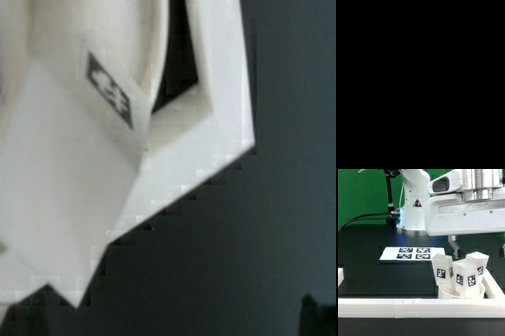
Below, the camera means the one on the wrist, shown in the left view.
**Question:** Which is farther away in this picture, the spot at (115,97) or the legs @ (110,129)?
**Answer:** spot at (115,97)

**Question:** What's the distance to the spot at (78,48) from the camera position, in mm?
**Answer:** 113

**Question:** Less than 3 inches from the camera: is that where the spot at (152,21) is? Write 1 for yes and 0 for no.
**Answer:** 0

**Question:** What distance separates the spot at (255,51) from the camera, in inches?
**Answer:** 7.4

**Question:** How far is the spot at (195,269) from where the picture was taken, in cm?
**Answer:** 22.2

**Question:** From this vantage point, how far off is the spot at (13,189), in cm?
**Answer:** 8.6

